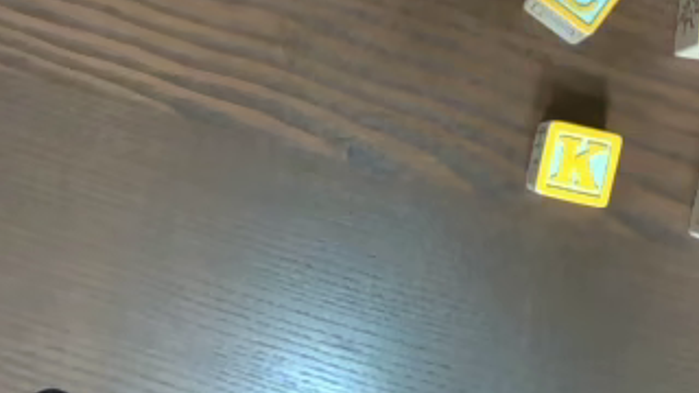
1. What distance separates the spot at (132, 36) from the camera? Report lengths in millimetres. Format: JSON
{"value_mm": 325}
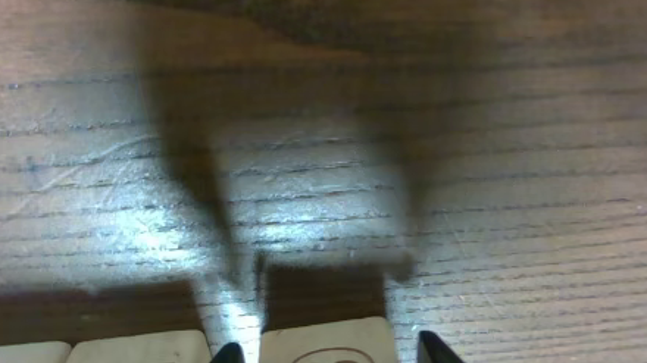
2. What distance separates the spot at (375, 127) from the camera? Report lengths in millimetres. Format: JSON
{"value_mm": 90}
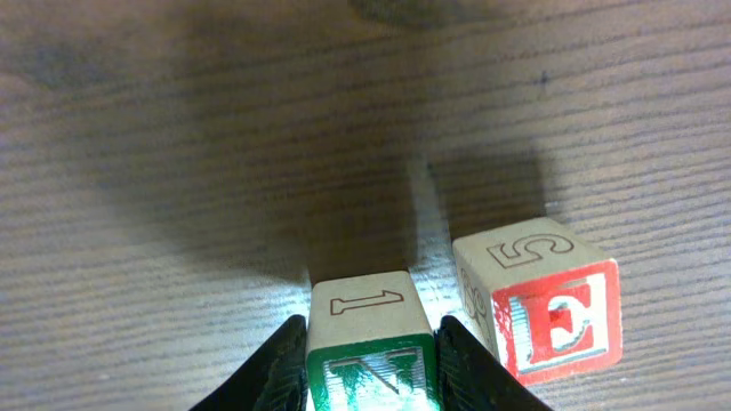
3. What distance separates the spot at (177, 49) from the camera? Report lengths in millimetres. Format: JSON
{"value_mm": 90}
